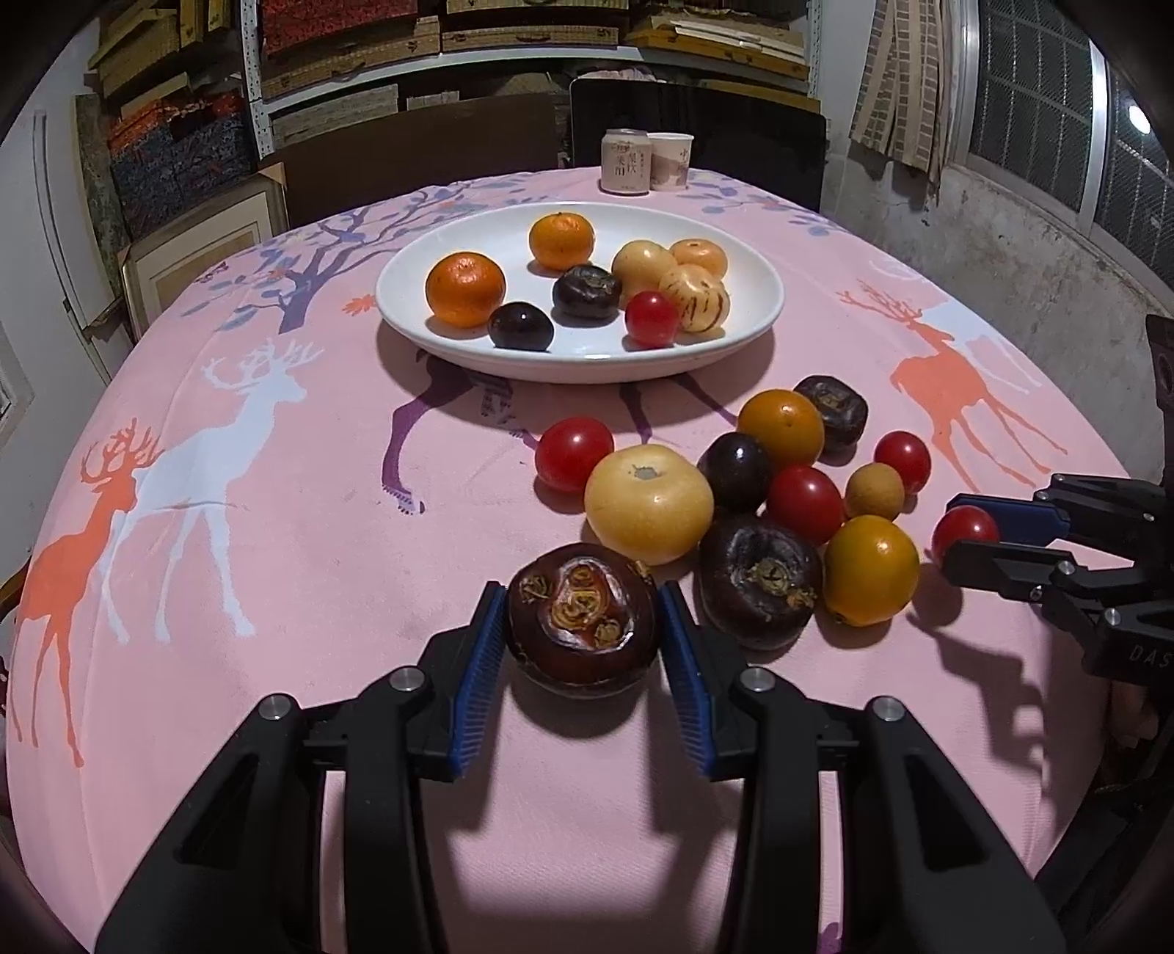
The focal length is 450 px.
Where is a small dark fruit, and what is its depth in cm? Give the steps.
Location: (580, 634)
Edge pixels: (510, 620), (654, 620)
Span in pixels = 654 - 510 = 144 px
Actual span: about 3.6 cm
Depth = focal length * actual span / span in pixels = 450 * 3.6 / 144 = 11.2 cm
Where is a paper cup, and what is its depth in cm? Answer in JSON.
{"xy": [670, 147], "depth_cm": 46.7}
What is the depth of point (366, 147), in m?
0.92
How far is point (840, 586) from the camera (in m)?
0.12
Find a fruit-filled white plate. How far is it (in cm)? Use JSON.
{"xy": [760, 293], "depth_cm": 25.3}
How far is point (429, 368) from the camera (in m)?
0.23
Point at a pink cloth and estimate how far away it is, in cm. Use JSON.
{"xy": [356, 492], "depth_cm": 17.7}
